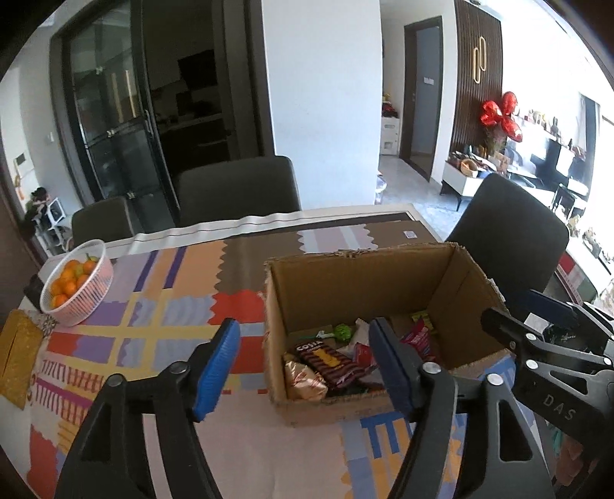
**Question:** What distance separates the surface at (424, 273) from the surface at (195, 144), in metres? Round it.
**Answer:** around 3.41 metres

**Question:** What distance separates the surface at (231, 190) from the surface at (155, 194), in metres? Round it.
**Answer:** around 1.16 metres

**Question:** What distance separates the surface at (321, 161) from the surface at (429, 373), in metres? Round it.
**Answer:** around 1.34 metres

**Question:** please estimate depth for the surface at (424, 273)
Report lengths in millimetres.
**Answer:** around 275 millimetres

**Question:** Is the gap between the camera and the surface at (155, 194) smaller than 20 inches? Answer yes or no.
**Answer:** no

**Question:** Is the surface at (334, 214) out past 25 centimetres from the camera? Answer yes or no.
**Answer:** yes

